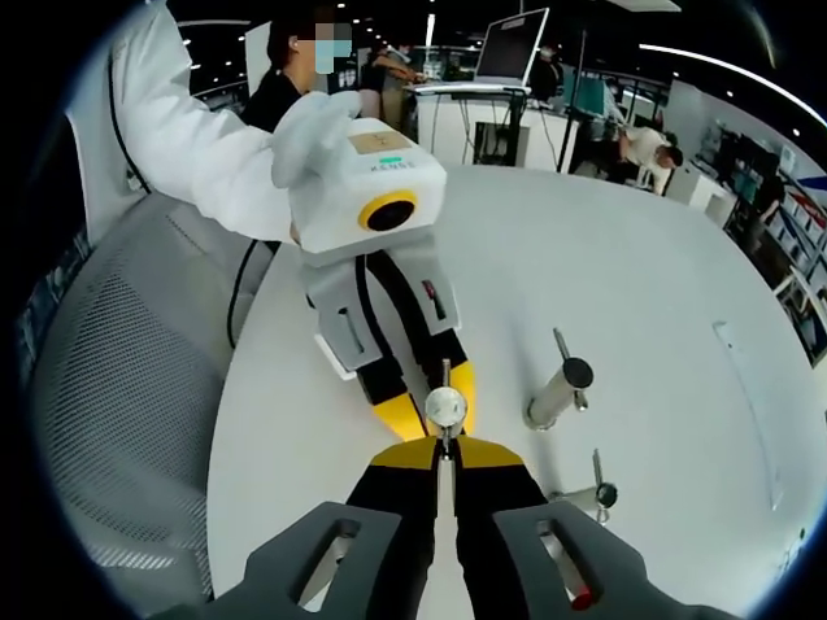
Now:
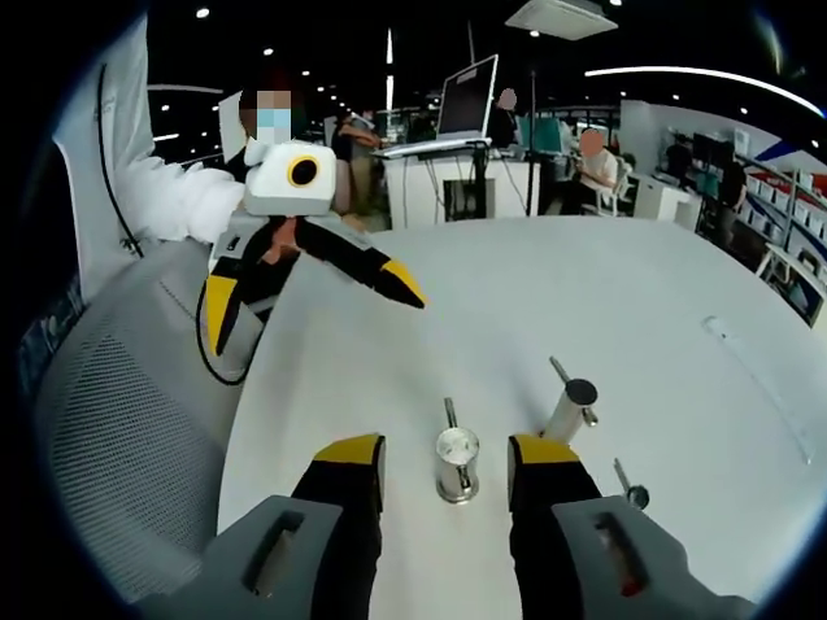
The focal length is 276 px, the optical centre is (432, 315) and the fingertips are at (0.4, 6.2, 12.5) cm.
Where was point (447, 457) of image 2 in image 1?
[434, 417]
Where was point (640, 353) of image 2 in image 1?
[643, 343]
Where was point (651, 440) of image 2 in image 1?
[633, 437]
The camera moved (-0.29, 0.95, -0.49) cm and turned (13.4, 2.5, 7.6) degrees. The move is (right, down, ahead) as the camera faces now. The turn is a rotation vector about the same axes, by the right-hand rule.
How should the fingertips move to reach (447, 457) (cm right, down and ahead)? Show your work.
Match in image 1: (434, 417)
Lens distortion: too large to triangulate
Depth ≈ 10.5 cm
Right of the camera ≈ 0.6 cm
Down from the camera ≈ 5.9 cm
Offset = (right, down, depth) - fingertips = (0.6, 5.9, 10.5) - (0.4, 6.2, 12.5) = (0.2, -0.3, -2.0) cm
Is that point where the fingertips would close? yes
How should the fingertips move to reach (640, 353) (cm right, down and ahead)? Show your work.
Match in image 1: (643, 343)
Lens distortion: too large to triangulate
Depth ≈ 22.1 cm
Right of the camera ≈ 21.3 cm
Down from the camera ≈ 3.8 cm
Offset = (right, down, depth) - fingertips = (21.3, 3.8, 22.1) - (0.4, 6.2, 12.5) = (20.9, -2.4, 9.6) cm
Is that point where the fingertips would close? no
